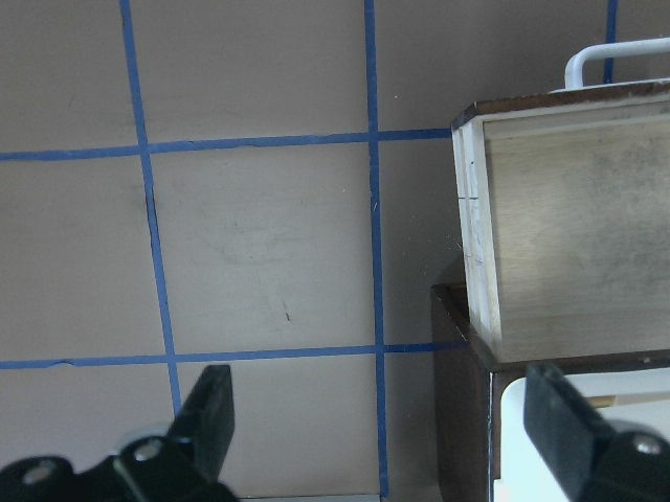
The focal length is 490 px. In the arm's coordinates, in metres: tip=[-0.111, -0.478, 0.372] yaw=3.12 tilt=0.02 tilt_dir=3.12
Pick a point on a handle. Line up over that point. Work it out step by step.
Handle: pixel (654, 46)
Where the gripper would land: (356, 214)
Offset right in the picture: about 0.218 m
Offset up in the picture: about 0.139 m
Picture right, in the arm's axes = (cos(yaw), sin(yaw)) = (cos(3.12), sin(3.12)) = (-1.000, 0.022)
Picture up, in the arm's axes = (-sin(yaw), cos(yaw)) = (-0.022, -1.000)
Move = offset right * picture right + offset up * picture up = 0.218 * (-1.000, 0.022) + 0.139 * (-0.022, -1.000) = (-0.221, -0.134) m
Target = tip + move = (-0.111, -0.478) + (-0.221, -0.134) = (-0.332, -0.612) m
Length of the move = sqrt((-0.221)^2 + (-0.134)^2) = 0.258 m
Already lined up (within 0.02 m)? 0.258 >= 0.02, so no
